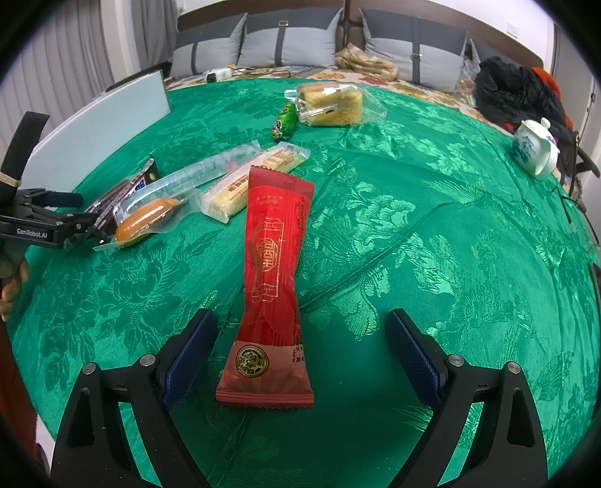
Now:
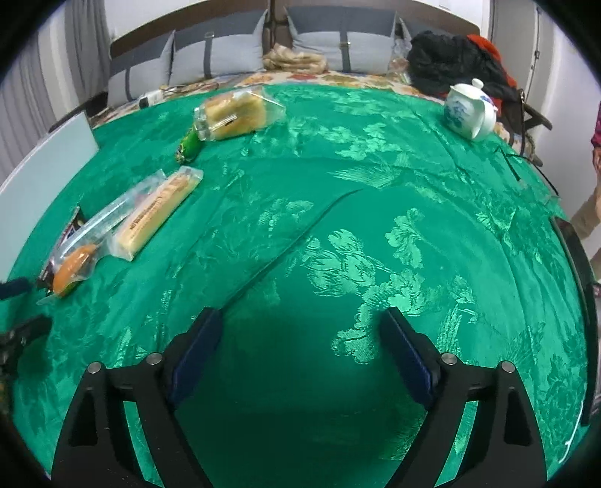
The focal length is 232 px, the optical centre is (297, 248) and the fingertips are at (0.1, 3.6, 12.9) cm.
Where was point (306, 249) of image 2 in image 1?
[412, 246]
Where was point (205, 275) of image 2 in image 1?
[317, 252]
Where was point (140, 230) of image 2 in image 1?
[241, 193]
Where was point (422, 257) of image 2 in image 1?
[497, 273]
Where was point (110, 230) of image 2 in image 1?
[195, 189]
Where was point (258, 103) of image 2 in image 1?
[359, 100]
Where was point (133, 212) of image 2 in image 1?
[225, 175]
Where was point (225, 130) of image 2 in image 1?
[323, 117]
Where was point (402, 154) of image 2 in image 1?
[480, 178]
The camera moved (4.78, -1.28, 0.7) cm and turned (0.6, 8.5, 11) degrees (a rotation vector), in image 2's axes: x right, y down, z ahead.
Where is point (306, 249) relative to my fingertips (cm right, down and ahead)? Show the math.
In image 1: (412, 246)
Lens distortion: too large to triangulate
Depth ≈ 14.5 cm
Right of the camera = (x − centre x) × depth / focal length = (306 − 297) × 14.5 / 232 = 0.6 cm
Down from the camera = (y − centre y) × depth / focal length = (249 − 248) × 14.5 / 232 = 0.1 cm
From the fingertips = (right, down, depth) − fingertips = (0.6, 0.1, 14.5) − (0.1, 3.6, 12.9) = (0.5, -3.5, 1.6) cm
Between the fingers? no
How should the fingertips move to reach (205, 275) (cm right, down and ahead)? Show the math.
In image 1: (317, 252)
Lens distortion: small
Corrected for the turn = (317, 252) rotated by (-0.6, -8.5, -11) degrees = (283, 254)
Shift in x = 283 − 205 = 78 px
Pixels from centre = 283 − 297 = -14 px
Depth = (focal length × move right − pixels from centre × move ahead) / shift = (232 × 4.78 − (-14) × 0.7) / 78 = (1108.96 − (-9.8)) / 78 = 1118.76 / 78 = 14.3 cm
Right of the camera ≈ -6.1 cm
Down from the camera ≈ 1.8 cm
From the fingertips = (right, down, depth) − fingertips = (-6.1, 1.8, 14.3) − (0.1, 3.6, 12.9) = (-6.2, -1.8, 1.4) cm
Between the fingers? no
